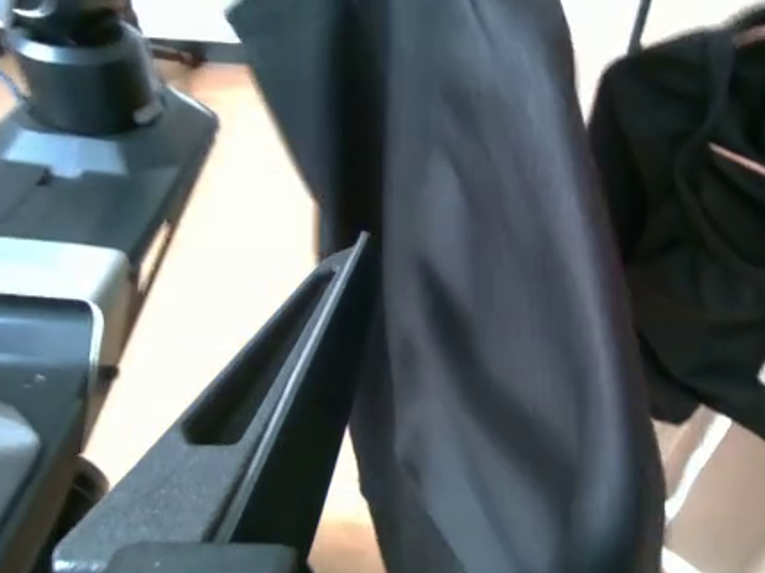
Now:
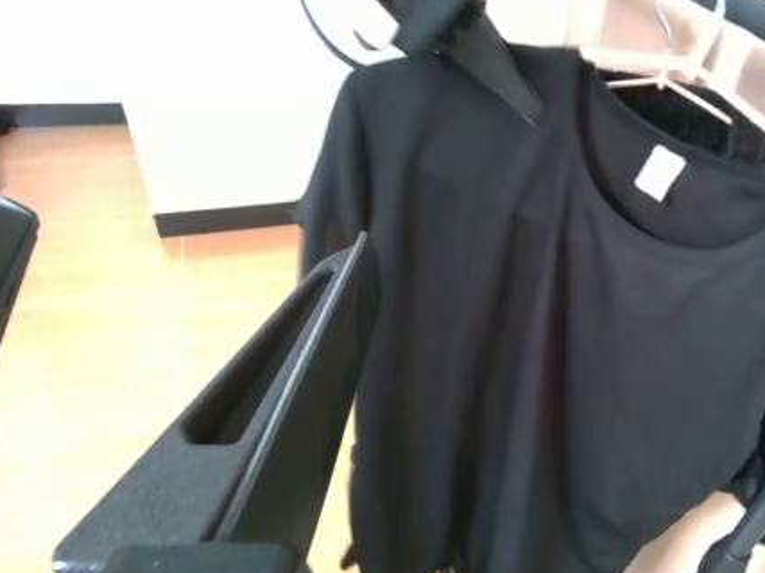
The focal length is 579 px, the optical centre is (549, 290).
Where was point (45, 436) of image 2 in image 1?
[197, 337]
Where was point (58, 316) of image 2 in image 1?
[219, 232]
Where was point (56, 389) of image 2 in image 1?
[210, 297]
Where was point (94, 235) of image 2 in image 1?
[256, 164]
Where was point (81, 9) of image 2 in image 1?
out of view
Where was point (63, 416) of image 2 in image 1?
[213, 322]
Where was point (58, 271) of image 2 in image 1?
[224, 192]
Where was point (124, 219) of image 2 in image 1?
[283, 152]
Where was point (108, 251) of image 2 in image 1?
[266, 180]
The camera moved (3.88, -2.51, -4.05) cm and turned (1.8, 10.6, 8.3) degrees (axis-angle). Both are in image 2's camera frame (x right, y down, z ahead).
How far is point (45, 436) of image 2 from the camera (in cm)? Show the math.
Match in image 1: (197, 337)
Lens distortion: too large to triangulate
Estimated depth ≈ 119.8 cm
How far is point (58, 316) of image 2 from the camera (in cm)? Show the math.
Match in image 1: (219, 232)
Lens distortion: too large to triangulate
Estimated depth ≈ 142.7 cm
